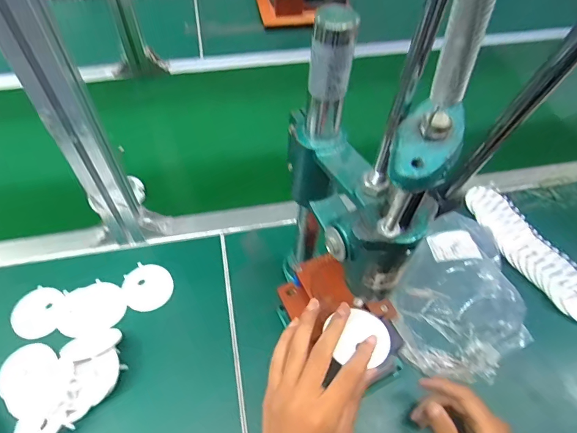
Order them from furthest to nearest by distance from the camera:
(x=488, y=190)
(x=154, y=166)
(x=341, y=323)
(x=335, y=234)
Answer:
1. (x=154, y=166)
2. (x=488, y=190)
3. (x=341, y=323)
4. (x=335, y=234)

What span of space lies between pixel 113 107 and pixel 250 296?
25.53 inches

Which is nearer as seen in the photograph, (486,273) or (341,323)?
(341,323)

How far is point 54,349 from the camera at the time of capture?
0.449 metres

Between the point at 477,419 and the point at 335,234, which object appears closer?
the point at 335,234

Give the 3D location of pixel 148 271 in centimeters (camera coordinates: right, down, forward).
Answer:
(-19.0, 7.4, 51.7)

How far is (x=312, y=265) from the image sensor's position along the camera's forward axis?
0.416 meters

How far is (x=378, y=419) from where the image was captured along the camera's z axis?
42.8 centimetres

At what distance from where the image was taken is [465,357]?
455 millimetres

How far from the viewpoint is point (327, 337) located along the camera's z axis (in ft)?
1.080

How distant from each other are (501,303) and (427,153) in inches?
13.47

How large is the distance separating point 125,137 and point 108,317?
60.2cm

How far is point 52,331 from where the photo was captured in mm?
469

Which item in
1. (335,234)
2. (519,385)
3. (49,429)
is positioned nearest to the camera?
(335,234)

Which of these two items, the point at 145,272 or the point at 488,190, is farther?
the point at 488,190

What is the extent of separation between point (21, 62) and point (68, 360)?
32.0 cm

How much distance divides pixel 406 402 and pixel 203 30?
34.38 inches

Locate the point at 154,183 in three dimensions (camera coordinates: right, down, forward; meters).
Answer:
(-0.364, -0.089, 1.037)

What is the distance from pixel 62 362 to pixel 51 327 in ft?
0.183

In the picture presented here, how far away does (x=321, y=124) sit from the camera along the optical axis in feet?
0.989

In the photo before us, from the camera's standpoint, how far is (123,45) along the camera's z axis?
751mm

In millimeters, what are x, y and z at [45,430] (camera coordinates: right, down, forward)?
(-252, 223, 395)

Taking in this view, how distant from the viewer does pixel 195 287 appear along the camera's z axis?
50.9 cm
